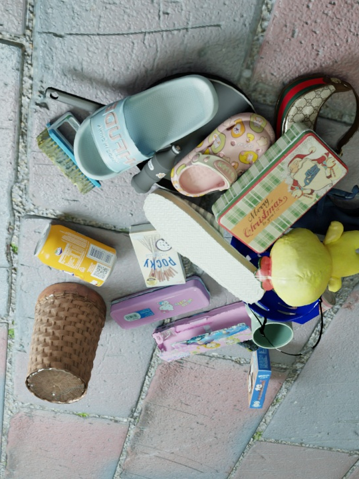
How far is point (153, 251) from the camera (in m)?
1.18
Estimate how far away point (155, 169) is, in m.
0.99
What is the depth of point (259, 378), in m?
1.39
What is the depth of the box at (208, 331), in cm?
131.4
